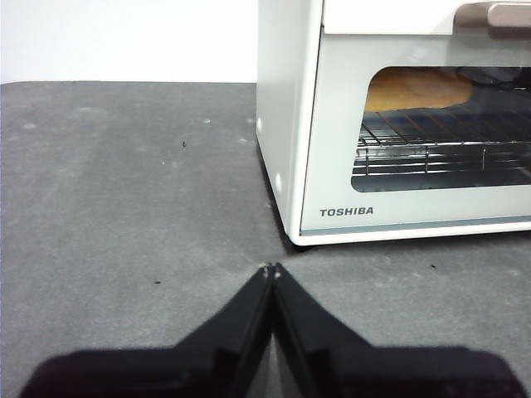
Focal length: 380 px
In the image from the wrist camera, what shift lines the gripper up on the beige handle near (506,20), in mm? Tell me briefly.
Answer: 114 mm right and 89 mm up, then it's aligned.
